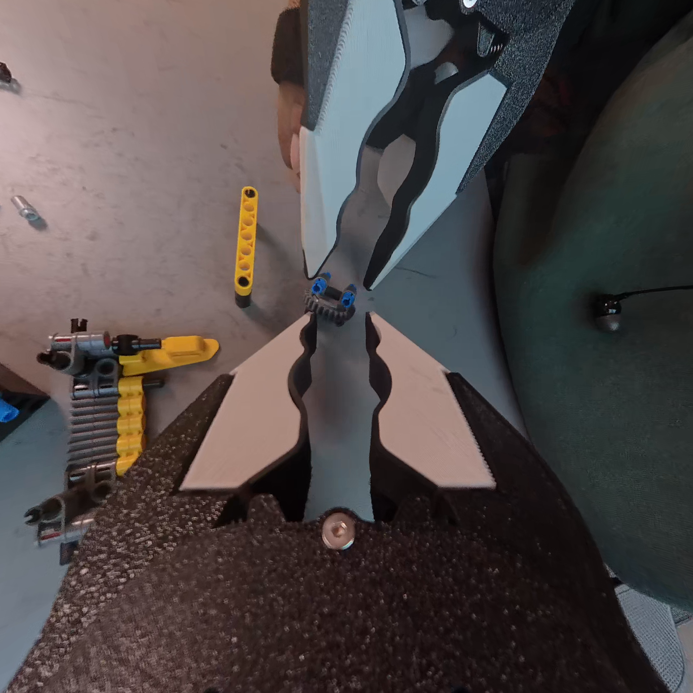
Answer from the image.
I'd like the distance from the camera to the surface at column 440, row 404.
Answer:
about 8.4 centimetres
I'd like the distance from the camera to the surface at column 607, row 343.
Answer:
about 16.2 centimetres
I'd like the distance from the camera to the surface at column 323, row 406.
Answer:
about 15.5 centimetres
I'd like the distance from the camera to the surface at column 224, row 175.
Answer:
about 16.9 centimetres
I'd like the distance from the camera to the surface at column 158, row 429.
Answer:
about 12.8 centimetres
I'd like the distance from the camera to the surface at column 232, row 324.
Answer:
about 15.0 centimetres
